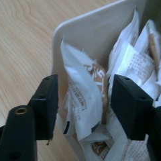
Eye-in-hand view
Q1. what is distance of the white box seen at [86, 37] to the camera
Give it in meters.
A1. The depth of the white box seen at [86, 37] is 0.109 m.

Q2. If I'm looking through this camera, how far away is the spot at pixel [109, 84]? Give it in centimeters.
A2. From the viewpoint of this photo, the spot at pixel [109, 84] is 10.9 cm away.

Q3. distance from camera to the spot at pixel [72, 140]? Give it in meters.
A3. The spot at pixel [72, 140] appears at a camera distance of 0.110 m.

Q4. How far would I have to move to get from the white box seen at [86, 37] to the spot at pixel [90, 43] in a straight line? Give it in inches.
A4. As the crow flies, the white box seen at [86, 37] to the spot at pixel [90, 43] is 0.3 in.

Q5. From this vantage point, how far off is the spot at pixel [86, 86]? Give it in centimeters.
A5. Seen from the camera, the spot at pixel [86, 86] lies at a depth of 9.5 cm.

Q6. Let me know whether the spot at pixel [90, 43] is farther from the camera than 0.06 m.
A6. Yep.

